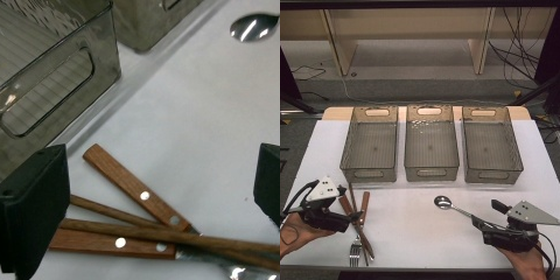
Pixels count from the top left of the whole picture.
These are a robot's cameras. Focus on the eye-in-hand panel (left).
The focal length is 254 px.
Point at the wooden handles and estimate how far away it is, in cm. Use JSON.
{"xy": [134, 188], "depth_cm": 18.8}
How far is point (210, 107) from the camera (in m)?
0.230
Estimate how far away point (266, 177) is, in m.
0.091
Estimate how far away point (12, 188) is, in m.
0.067
